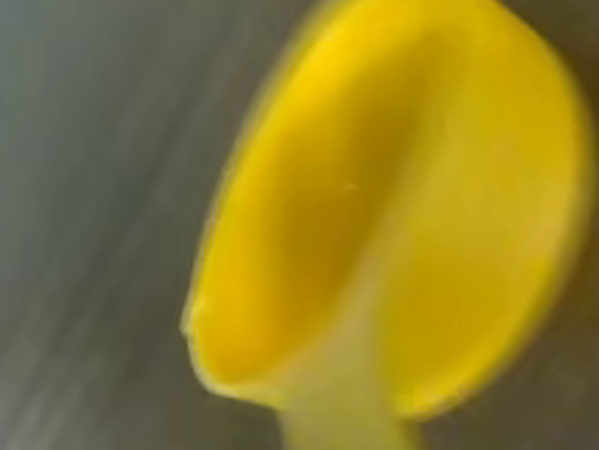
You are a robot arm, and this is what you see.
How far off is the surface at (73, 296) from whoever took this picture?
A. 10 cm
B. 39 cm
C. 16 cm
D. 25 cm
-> D
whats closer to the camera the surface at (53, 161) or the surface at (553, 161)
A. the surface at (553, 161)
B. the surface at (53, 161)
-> A
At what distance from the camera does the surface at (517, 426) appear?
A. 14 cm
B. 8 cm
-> A
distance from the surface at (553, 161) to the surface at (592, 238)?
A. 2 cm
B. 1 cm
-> A
